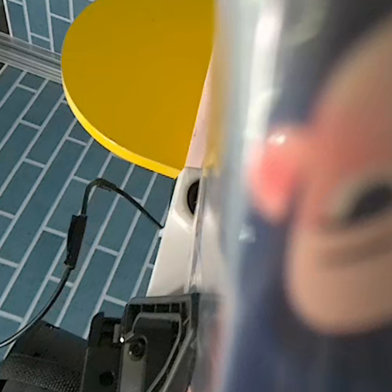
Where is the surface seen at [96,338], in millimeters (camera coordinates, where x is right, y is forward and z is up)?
(-44, 273, -62)

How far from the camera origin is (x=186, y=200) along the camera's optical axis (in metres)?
0.296

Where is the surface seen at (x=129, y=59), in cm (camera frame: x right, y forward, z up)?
(-5.3, 44.4, 10.8)

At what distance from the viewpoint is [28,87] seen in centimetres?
97.1

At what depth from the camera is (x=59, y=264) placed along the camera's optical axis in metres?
0.828

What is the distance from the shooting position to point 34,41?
3.181ft

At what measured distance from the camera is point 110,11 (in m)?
0.470

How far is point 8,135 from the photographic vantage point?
92.0 cm

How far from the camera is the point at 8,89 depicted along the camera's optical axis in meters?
0.963

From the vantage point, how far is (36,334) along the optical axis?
1.061ft

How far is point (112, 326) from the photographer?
278 mm

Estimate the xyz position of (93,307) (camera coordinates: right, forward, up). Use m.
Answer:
(-0.137, 0.804, -0.142)
